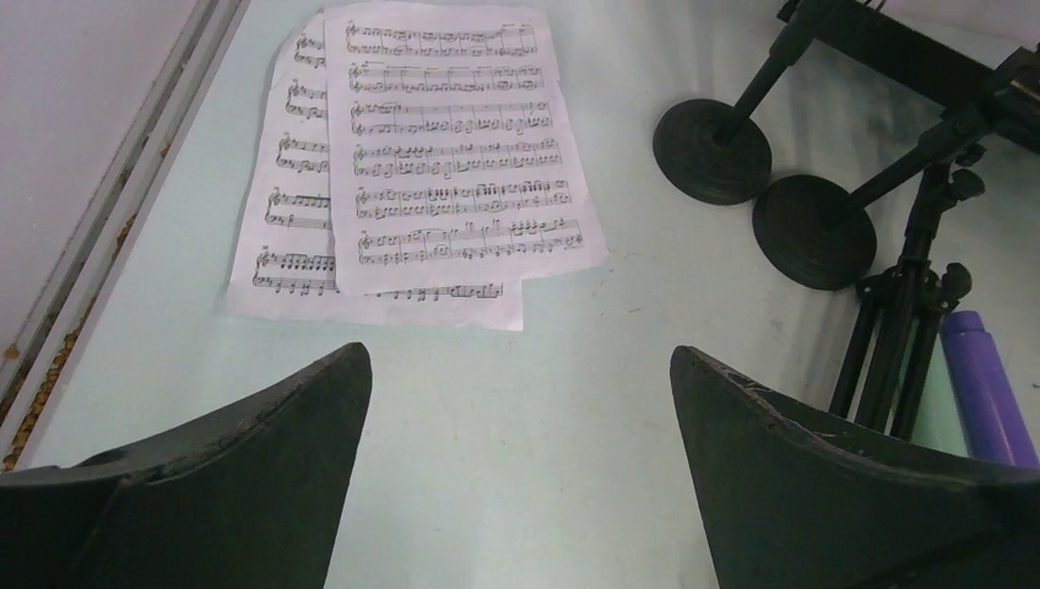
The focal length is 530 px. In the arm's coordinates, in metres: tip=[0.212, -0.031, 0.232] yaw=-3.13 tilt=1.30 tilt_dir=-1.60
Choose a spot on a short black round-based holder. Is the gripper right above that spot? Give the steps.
Short black round-based holder: pixel (716, 171)
Going straight down, the gripper lands at: (471, 457)
Gap right in the image: about 0.205 m
Gap up in the image: about 0.241 m
Image right, in the arm's axes = (cos(yaw), sin(yaw)) = (cos(-3.13), sin(-3.13)) = (-1.000, -0.012)
Image up, in the arm's axes = (-sin(yaw), cos(yaw)) = (0.012, -1.000)
Move = gap right * image right + gap up * image up = 0.205 * (-1.000, -0.012) + 0.241 * (0.012, -1.000) = (-0.202, -0.243) m
New position = tip + move = (0.212, -0.031) + (-0.202, -0.243) = (0.010, -0.274) m
Distance to move = sqrt((-0.202)^2 + (-0.243)^2) = 0.316 m
Lined up (within 0.02 m)? 0.316 >= 0.02, so no
